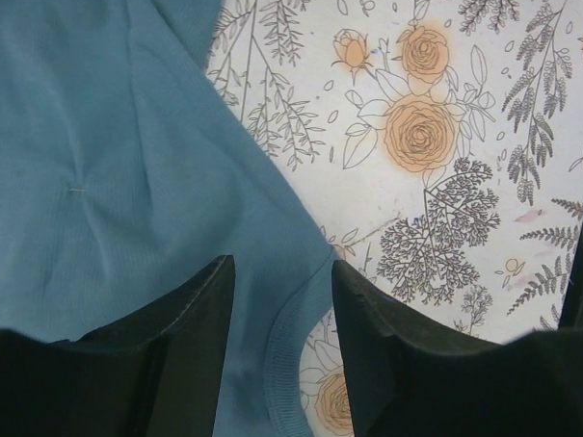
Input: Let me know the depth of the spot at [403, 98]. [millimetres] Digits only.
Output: 195
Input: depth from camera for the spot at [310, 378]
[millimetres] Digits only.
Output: 198
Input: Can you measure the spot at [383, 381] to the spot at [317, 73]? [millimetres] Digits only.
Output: 155
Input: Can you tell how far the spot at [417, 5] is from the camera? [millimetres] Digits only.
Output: 194
